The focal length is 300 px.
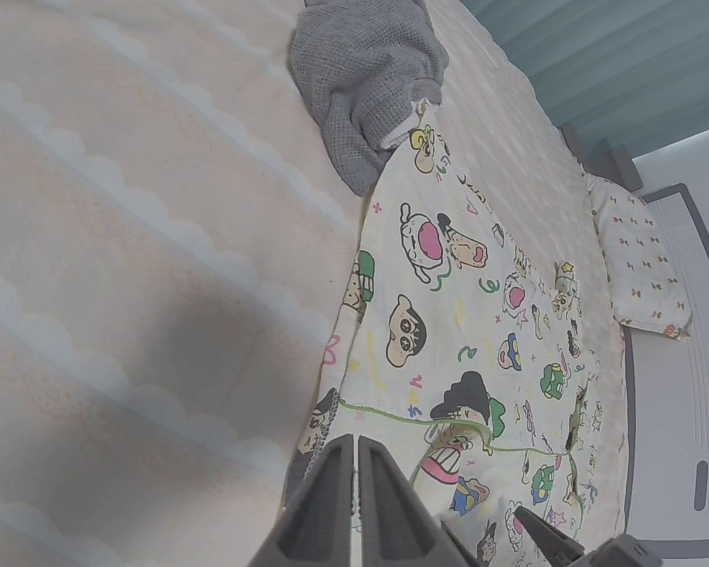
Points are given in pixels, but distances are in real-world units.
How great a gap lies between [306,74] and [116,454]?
0.26 m

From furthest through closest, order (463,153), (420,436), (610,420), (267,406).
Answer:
(610,420), (463,153), (420,436), (267,406)

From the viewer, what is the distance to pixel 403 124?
20.1 cm

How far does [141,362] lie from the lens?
116mm

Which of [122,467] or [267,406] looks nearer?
[122,467]

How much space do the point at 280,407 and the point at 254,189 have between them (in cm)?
12.6

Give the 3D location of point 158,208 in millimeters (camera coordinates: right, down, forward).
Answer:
(-100, -38, 136)

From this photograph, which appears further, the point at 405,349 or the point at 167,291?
the point at 405,349

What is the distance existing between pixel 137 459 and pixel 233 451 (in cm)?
4.5

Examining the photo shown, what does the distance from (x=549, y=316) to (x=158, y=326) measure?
464mm

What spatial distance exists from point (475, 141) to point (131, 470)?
1.597 feet

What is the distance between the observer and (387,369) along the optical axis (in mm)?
195

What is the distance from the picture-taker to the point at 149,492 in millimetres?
101

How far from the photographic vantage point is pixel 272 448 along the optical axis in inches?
5.58

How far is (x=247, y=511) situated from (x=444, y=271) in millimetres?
213

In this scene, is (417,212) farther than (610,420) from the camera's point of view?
No

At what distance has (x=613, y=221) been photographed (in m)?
0.91

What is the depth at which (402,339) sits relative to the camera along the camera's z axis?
0.21 metres

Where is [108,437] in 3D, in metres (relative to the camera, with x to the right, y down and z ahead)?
(-0.105, 0.066, 0.099)

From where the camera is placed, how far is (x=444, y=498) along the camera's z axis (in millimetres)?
173

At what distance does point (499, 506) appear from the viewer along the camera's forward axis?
0.780 ft

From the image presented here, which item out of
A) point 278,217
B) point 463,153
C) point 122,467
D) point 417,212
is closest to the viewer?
point 122,467

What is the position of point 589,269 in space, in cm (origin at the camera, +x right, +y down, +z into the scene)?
(62.4, -3.7, 68.4)
